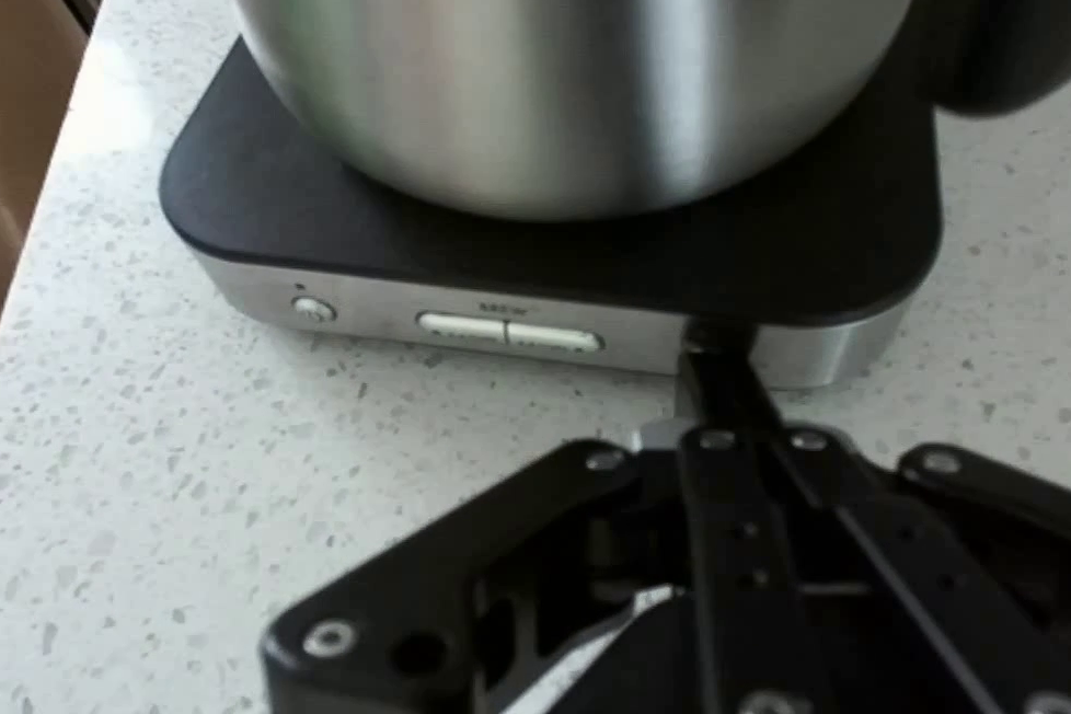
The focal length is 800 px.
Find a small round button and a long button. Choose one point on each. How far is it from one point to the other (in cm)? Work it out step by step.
Small round button: at (309, 307), depth ≈ 17.7 cm
Long button: at (459, 326), depth ≈ 17.1 cm
Offset across the image ≈ 3.4 cm
Depth offset = 17.7 − 17.1 = 0.6 cm
Straight-line distance = √(offset across the image² + depth offset²) = √(3.4² + 0.6²) = 3.5 cm
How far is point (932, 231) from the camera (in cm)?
16.2
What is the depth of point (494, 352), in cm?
17.9
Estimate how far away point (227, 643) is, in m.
0.164
